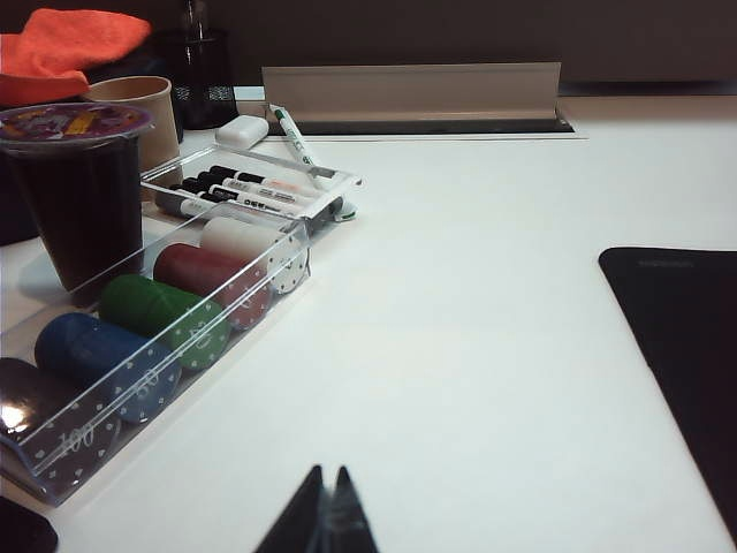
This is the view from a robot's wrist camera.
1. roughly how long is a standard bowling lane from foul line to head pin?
It's 60 feet, or about 18.3 metres.
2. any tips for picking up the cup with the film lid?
Grip it gently around the sides and keep it upright so you don't crush it or burst the film.
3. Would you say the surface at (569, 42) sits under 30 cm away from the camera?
Nope
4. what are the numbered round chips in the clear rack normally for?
They're used to stand in for money when betting in games like poker.
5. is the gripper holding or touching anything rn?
No, nothing visible.
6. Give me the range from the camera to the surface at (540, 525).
~21.9 cm
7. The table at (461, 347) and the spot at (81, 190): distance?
~23.4 cm
